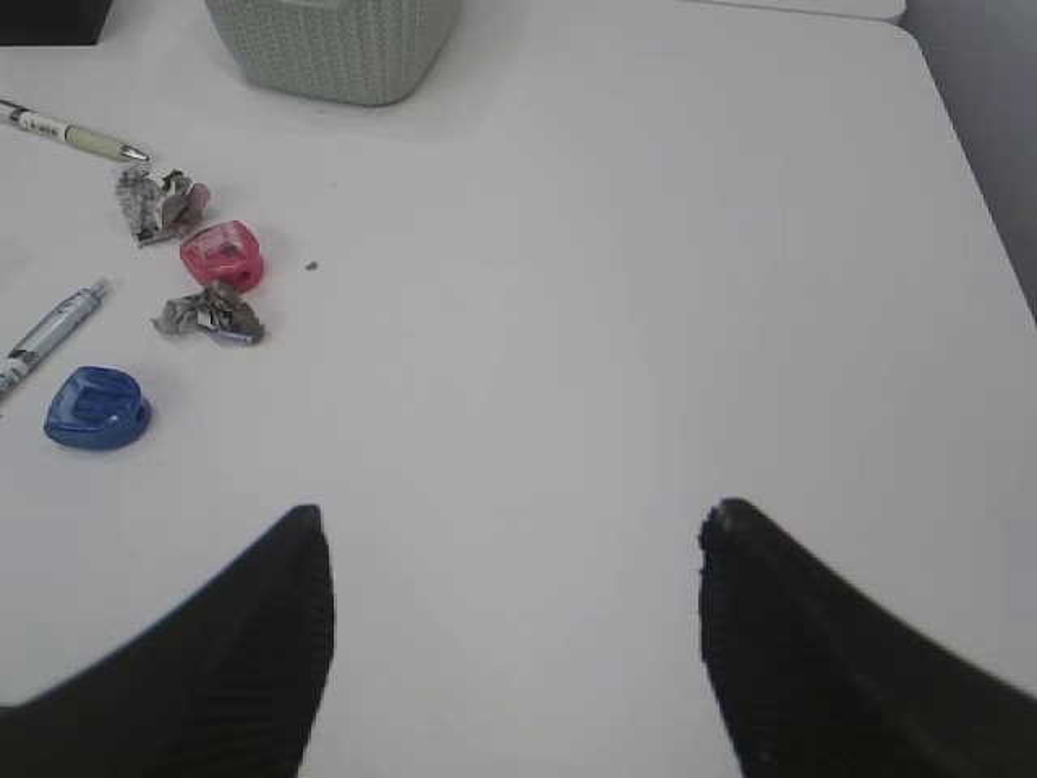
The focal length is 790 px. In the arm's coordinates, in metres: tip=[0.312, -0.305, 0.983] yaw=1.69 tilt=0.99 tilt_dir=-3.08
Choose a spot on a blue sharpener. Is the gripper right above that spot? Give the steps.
Blue sharpener: pixel (99, 412)
Where the gripper would land: (460, 728)
Offset right in the image ≈ -0.166 m
Offset up in the image ≈ 0.133 m
Image right, in the arm's axes = (cos(yaw), sin(yaw)) = (cos(1.69), sin(1.69)) = (-0.119, 0.993)
Image up, in the arm's axes = (-sin(yaw), cos(yaw)) = (-0.993, -0.119)
Move = offset right × image right + offset up × image up = -0.166 × (-0.119, 0.993) + 0.133 × (-0.993, -0.119) = (-0.112, -0.181) m
New position = tip + move = (0.312, -0.305) + (-0.112, -0.181) = (0.200, -0.486) m
Length of the move = √((-0.112)² + (-0.181)²) = 0.213 m
Lined up (within 0.02 m)? 0.213 ≥ 0.02, so no
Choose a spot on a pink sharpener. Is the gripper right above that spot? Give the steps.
Pink sharpener: pixel (221, 252)
Where the gripper would land: (460, 728)
Offset right in the image ≈ -0.132 m
Offset up in the image ≈ 0.235 m
Image right, in the arm's axes = (cos(yaw), sin(yaw)) = (cos(1.69), sin(1.69)) = (-0.119, 0.993)
Image up, in the arm's axes = (-sin(yaw), cos(yaw)) = (-0.993, -0.119)
Move = offset right × image right + offset up × image up = -0.132 × (-0.119, 0.993) + 0.235 × (-0.993, -0.119) = (-0.218, -0.159) m
New position = tip + move = (0.312, -0.305) + (-0.218, -0.159) = (0.094, -0.464) m
Length of the move = √((-0.218)² + (-0.159)²) = 0.270 m
Lined up (within 0.02 m)? 0.270 ≥ 0.02, so no
